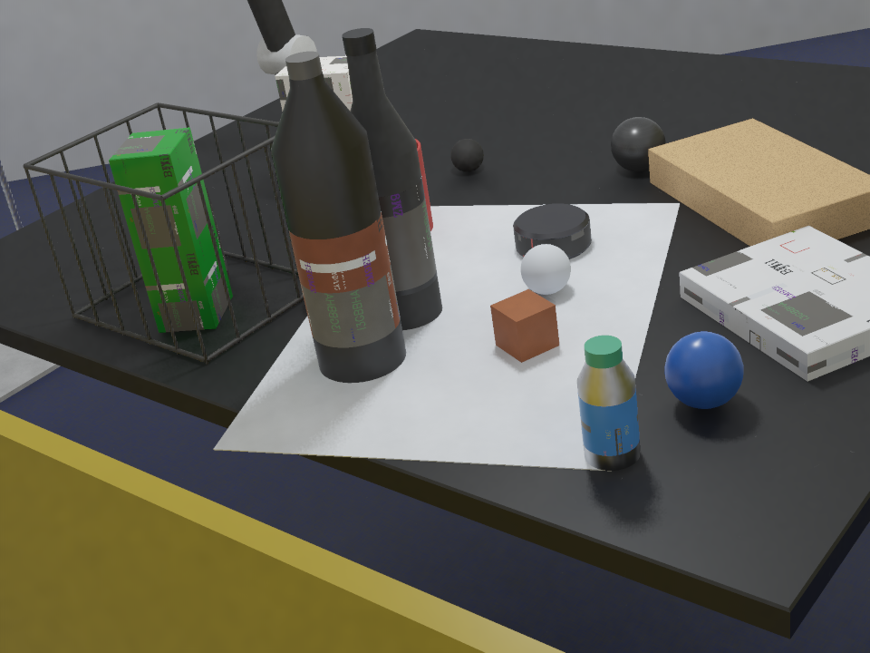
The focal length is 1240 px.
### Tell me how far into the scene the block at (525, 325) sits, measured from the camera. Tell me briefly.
1.17 m, roughly.

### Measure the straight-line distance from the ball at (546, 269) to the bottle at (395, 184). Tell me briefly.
Somewhere around 0.18 m.

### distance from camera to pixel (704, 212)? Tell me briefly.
Approximately 1.40 m.

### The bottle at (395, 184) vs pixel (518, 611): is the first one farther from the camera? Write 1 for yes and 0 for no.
0

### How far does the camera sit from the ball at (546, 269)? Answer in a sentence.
The camera is 1.26 m from the ball at (546, 269).

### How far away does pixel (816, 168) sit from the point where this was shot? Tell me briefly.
Somewhere near 1.37 m.

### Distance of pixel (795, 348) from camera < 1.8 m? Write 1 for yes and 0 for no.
1

